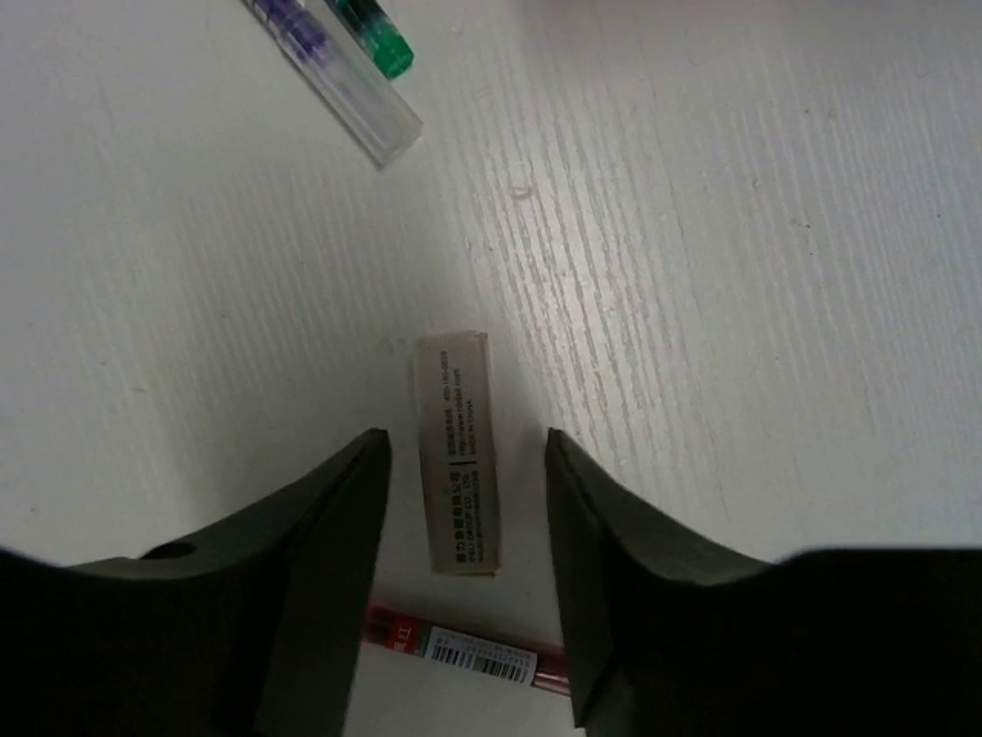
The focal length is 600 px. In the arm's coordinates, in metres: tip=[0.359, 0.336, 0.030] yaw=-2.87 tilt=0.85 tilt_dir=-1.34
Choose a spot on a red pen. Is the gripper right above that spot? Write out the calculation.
Red pen: pixel (537, 667)
Where the gripper would land: (466, 444)
Error right in the picture ≈ 0.020 m
Error up in the picture ≈ -0.063 m
Picture right, in the arm's axes = (cos(yaw), sin(yaw)) = (cos(-2.87), sin(-2.87)) = (-0.963, -0.268)
Picture up, in the arm's axes = (-sin(yaw), cos(yaw)) = (0.268, -0.963)
Move = error right · picture right + error up · picture up = 0.020 · (-0.963, -0.268) + (-0.063) · (0.268, -0.963) = (-0.036, 0.055) m
New position = tip + move = (0.359, 0.336) + (-0.036, 0.055) = (0.323, 0.391) m
Length of the move = √((-0.036)² + 0.055²) = 0.066 m
Lined up (within 0.02 m)? 0.066 ≥ 0.02, so no
